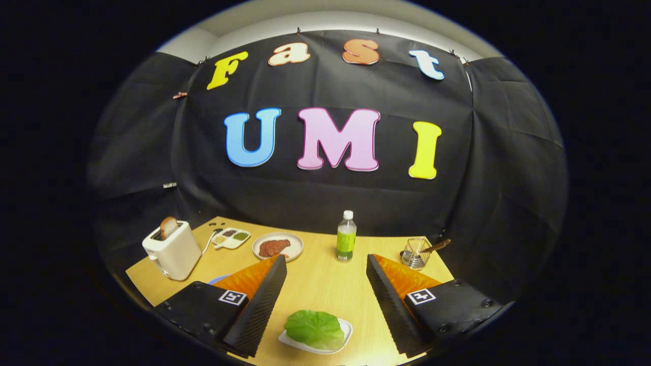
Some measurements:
What's the z-distance of point [444, 131] from the camera? -> 605 mm
If I drew a straight line from point [285, 219] to point [422, 84], how long would it be? -> 1033 mm
What is the distance between the camera and point [432, 83]? -> 533 mm
Could you work out the distance between point [404, 173] and point [348, 213]? -> 374 mm
How far away does point [391, 191] sit from the point where this was shot? -> 708 mm
How far is point [422, 84] from me, looking through this camera? -> 545 mm
Estimate the depth separation of point [285, 219] relative to point [404, 173]. -> 122 mm
